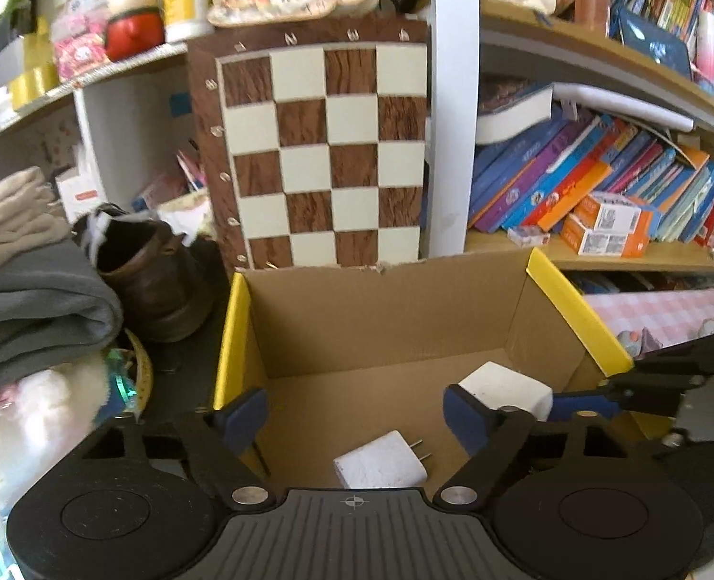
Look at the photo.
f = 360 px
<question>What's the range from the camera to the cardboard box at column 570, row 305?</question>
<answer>It's roughly 22.4 cm from the lens.</answer>
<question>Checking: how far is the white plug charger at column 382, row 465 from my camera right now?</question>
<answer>Around 21.7 cm.</answer>
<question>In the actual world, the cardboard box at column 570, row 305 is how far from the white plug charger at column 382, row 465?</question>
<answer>It's about 17.5 cm.</answer>
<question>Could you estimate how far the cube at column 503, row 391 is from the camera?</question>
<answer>I'd say 18.9 cm.</answer>
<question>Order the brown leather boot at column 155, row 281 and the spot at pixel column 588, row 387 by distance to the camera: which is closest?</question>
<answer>It's the spot at pixel column 588, row 387.</answer>
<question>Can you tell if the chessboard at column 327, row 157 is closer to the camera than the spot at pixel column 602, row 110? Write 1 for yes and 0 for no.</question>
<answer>1</answer>
